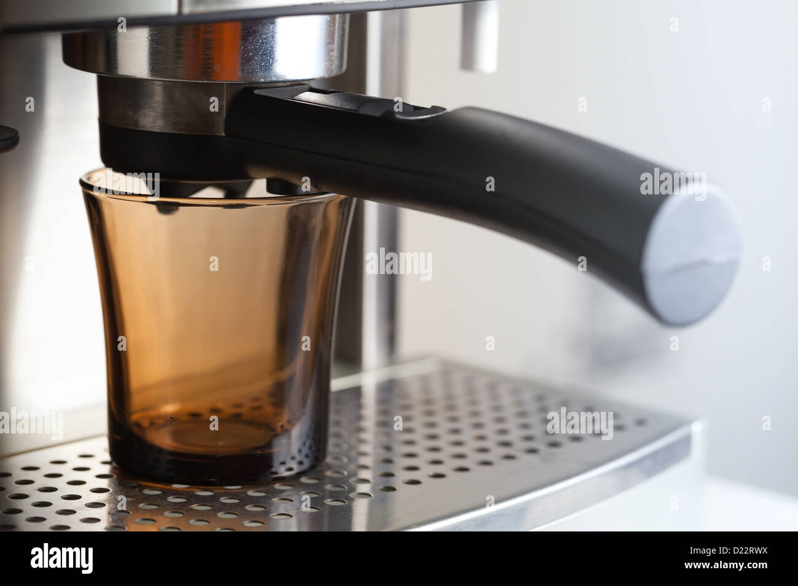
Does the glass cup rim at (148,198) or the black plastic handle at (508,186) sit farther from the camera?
glass cup rim

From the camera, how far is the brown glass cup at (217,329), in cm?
45.2

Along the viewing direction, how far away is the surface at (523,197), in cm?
37.2

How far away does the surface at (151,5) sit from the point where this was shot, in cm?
36.8

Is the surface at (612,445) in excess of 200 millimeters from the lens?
yes

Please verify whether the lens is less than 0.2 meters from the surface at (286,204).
no

